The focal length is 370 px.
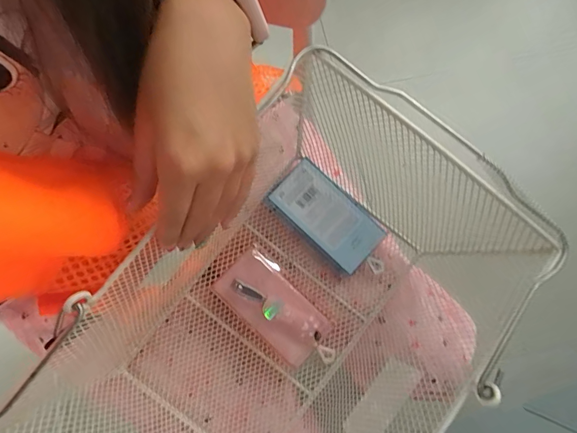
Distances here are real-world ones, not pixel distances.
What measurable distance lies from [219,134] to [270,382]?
29.7cm

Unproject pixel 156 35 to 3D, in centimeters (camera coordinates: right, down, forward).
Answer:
(-7.0, -9.6, 19.8)

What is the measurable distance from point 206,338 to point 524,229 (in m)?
0.315

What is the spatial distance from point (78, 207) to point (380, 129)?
22.7 cm

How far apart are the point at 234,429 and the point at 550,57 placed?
1394 mm

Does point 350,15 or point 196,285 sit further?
point 350,15

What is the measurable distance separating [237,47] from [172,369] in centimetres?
32.6

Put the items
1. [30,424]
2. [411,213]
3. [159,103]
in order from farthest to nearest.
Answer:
[411,213], [30,424], [159,103]

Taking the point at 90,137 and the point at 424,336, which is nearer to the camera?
the point at 90,137

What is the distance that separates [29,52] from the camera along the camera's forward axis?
0.203m

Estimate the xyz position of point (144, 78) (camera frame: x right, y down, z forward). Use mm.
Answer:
(-79, -76, 206)

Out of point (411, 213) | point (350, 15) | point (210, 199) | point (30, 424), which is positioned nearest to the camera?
point (210, 199)

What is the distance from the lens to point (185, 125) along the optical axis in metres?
0.194

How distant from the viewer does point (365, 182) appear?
1.272 feet

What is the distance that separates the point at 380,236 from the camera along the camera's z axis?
1.288 ft

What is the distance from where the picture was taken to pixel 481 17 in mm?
1469

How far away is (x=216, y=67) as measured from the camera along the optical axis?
0.676 feet

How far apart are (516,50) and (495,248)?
4.426 feet

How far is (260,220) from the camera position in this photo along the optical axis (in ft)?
1.343

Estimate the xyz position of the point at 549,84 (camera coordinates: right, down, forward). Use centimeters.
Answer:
(85.4, -43.1, 122.4)

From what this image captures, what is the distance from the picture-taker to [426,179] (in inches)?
12.45

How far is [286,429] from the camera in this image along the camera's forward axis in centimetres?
39.9

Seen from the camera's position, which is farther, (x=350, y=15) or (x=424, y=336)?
(x=350, y=15)
